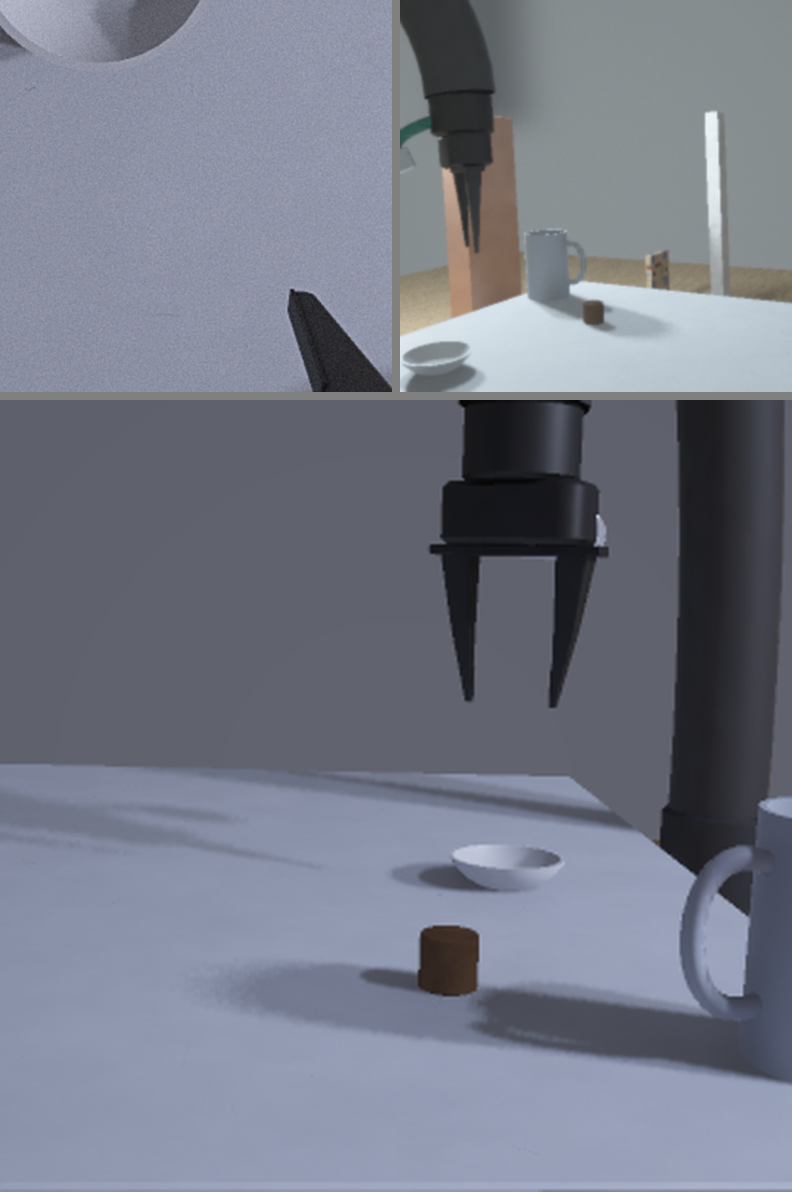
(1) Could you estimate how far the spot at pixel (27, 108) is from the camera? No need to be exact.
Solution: 22 cm or so.
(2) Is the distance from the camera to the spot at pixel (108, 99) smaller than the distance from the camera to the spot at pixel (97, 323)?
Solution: Yes
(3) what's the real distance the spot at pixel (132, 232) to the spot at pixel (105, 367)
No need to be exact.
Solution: That's roughly 7 cm.
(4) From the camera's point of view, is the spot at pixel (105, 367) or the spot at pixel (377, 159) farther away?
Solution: The spot at pixel (105, 367) lies farther out.
